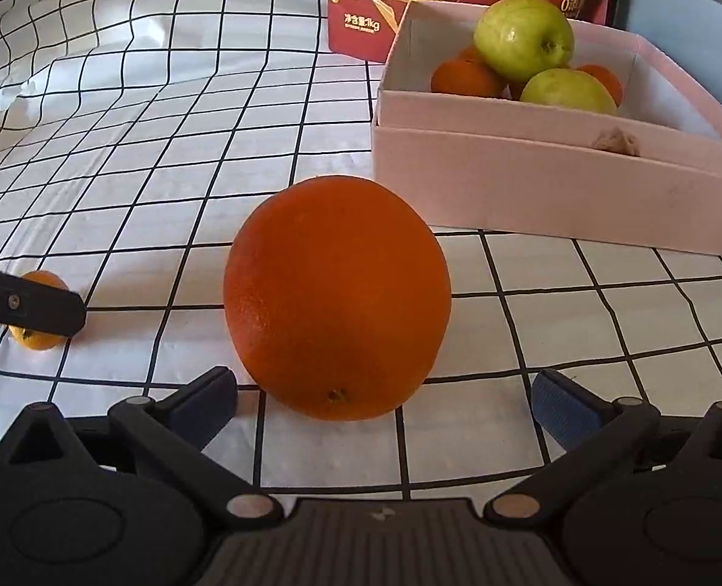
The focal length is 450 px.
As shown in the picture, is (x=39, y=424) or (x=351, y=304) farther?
(x=351, y=304)

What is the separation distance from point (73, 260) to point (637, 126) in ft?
0.94

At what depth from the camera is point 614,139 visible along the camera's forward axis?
0.16 meters

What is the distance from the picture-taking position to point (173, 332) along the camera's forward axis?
0.581 feet

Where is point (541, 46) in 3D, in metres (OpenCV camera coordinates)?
(0.104, -0.142, 0.219)

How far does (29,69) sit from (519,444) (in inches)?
21.97

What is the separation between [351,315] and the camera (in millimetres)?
98

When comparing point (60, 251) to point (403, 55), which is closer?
point (60, 251)

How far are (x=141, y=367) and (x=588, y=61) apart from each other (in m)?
0.37

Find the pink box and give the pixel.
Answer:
(530, 186)

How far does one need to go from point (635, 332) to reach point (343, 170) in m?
0.18

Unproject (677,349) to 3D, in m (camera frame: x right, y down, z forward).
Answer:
(0.136, 0.027, 0.160)

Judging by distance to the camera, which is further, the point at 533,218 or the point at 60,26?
the point at 60,26

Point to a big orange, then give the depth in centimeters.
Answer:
[335, 296], 9.8 centimeters

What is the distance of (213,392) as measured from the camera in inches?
4.60

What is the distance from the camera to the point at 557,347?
6.54 inches

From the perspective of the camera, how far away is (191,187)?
0.809 ft

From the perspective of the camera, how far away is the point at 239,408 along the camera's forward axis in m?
0.15

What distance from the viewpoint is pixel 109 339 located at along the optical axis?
0.572 ft
